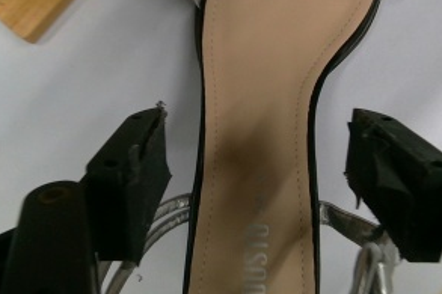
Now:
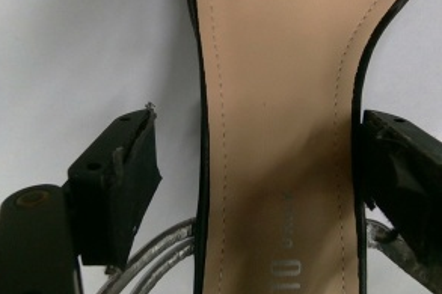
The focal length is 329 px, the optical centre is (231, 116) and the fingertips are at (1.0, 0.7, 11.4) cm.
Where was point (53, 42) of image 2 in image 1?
[96, 68]
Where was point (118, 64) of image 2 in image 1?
[140, 83]
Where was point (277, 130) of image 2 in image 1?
[255, 129]
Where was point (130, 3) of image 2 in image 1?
[155, 43]
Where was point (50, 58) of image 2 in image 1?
[91, 79]
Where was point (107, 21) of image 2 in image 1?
[137, 54]
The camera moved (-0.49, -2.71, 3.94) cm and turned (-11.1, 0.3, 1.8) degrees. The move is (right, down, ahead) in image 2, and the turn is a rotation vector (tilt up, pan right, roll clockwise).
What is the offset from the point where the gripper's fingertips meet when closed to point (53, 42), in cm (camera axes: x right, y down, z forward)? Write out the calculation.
In image 1: (96, 68)
Lens distortion: small
Corrected for the turn = (96, 68) rotated by (11.1, -0.3, -1.8) degrees = (85, 5)
Disparity in y = 5 - 42 = -37 px
Pixels from centre = 5 - 116 = -111 px
Depth = (focal length * move down - pixels from centre * move ahead) / disparity = (329 * (-2.71) - (-111) * 3.94) / (-37) = (-891.59 - (-437.34)) / (-37) = -454.25 / (-37) = 12.3 cm
Right of the camera = (x - centre x) * depth / focal length = (53 - 231) * 12.3 / 329 = -6.7 cm
Down from the camera = (y - centre y) * depth / focal length = (42 - 116) * 12.3 / 329 = -2.8 cm
Offset = (right, down, depth) - fingertips = (-6.7, -2.8, 12.3) - (1.0, 0.7, 11.4) = (-7.7, -3.5, 0.9) cm
If I closed now, would that point be between the fingertips? no
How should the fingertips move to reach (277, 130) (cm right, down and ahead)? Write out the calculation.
In image 1: (255, 129)
Lens distortion: small
Corrected for the turn = (255, 129) rotated by (11.1, -0.3, -1.8) degrees = (253, 64)
Disparity in y = 64 - 130 = -66 px
Pixels from centre = 64 - 116 = -52 px
Depth = (focal length * move down - pixels from centre * move ahead) / disparity = (329 * (-2.71) - (-52) * 3.94) / (-66) = (-891.59 - (-204.88)) / (-66) = -686.71 / (-66) = 10.4 cm
Right of the camera = (x - centre x) * depth / focal length = (277 - 231) * 10.4 / 329 = 1.5 cm
Down from the camera = (y - centre y) * depth / focal length = (130 - 116) * 10.4 / 329 = 0.4 cm
Offset = (right, down, depth) - fingertips = (1.5, 0.4, 10.4) - (1.0, 0.7, 11.4) = (0.5, -0.3, -1.0) cm
If I closed now, would that point be between the fingertips? yes
